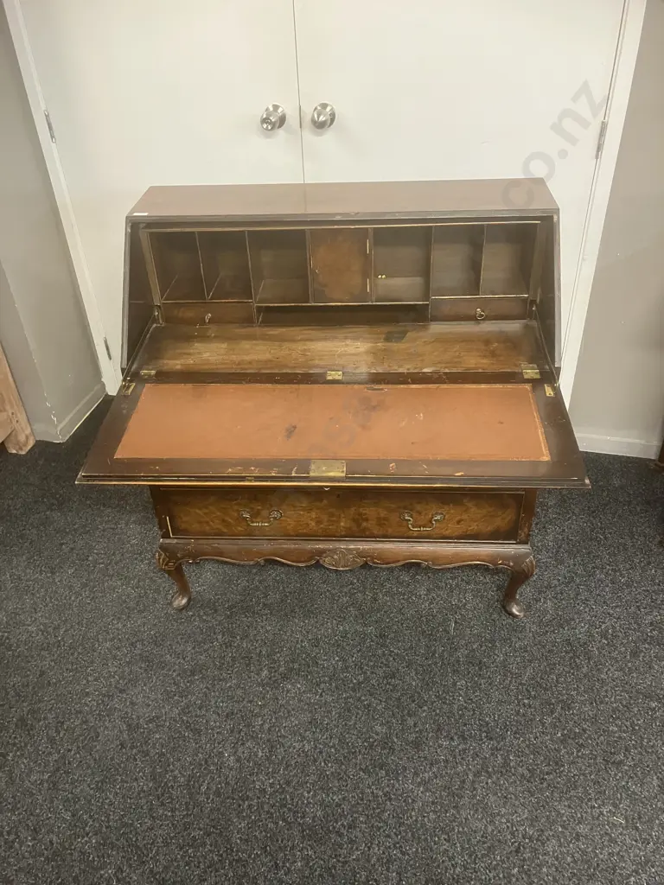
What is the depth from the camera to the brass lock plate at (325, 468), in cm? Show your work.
Edges: (309, 468), (346, 468)
Actual size across the view: about 6.4 cm
Apparent size = 346 - 309 = 37 px
Focal length: about 720 px
Distance = focal length * actual size / apparent size = 720 * 6.4 / 37 = 124.5 cm
